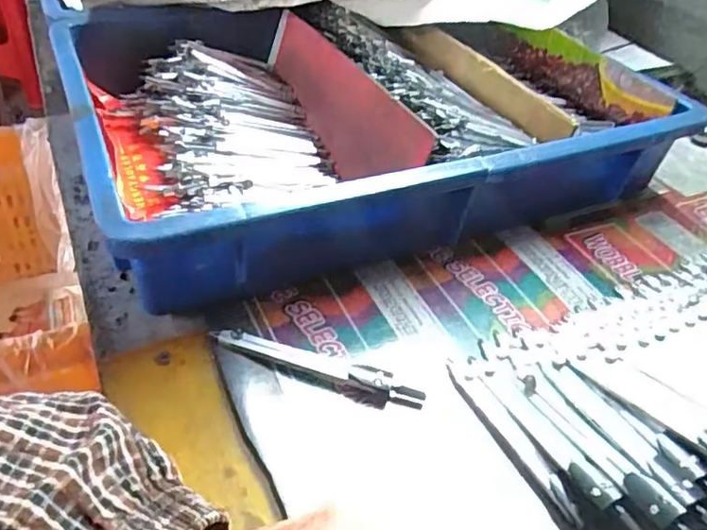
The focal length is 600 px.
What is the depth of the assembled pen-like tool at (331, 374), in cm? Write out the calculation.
Edges: (209, 334), (425, 401)
Real size parallel to the image plane ≈ 11.9 cm
Apparent size = √((425 − 209)² + (401 − 334)²) = 226 px
Depth = focal length × real size ÷ apparent size = 600 × 11.9 ÷ 226 = 31.6 cm
